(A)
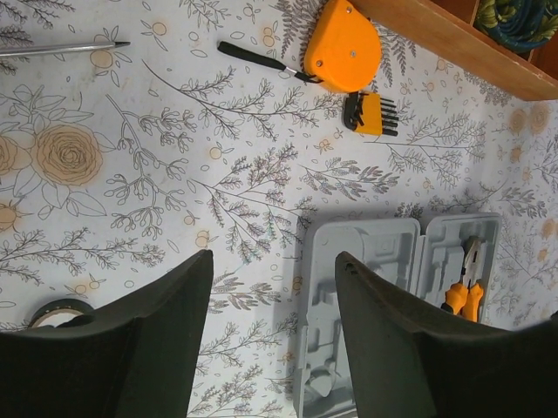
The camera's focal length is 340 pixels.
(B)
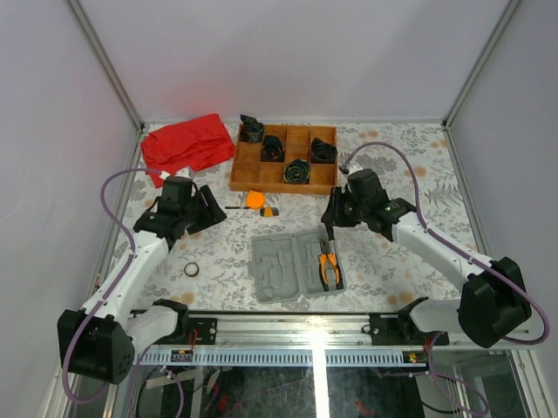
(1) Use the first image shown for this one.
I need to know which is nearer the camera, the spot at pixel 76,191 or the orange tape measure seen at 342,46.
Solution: The spot at pixel 76,191 is closer.
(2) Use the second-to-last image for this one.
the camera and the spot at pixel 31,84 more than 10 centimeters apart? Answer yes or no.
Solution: yes
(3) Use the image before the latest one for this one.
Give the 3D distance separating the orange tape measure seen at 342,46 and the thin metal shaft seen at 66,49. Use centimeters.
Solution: I'd say 18.7 centimeters.
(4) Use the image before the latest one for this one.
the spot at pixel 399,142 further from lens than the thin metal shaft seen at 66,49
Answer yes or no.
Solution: yes
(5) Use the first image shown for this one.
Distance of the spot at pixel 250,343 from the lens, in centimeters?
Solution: Close to 30.3 centimeters.
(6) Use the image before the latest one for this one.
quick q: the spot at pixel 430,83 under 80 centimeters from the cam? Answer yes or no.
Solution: yes
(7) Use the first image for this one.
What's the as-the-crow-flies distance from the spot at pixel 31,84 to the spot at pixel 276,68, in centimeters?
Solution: Around 16.1 centimeters.
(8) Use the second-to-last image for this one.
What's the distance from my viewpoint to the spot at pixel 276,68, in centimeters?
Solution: Maybe 25.8 centimeters.
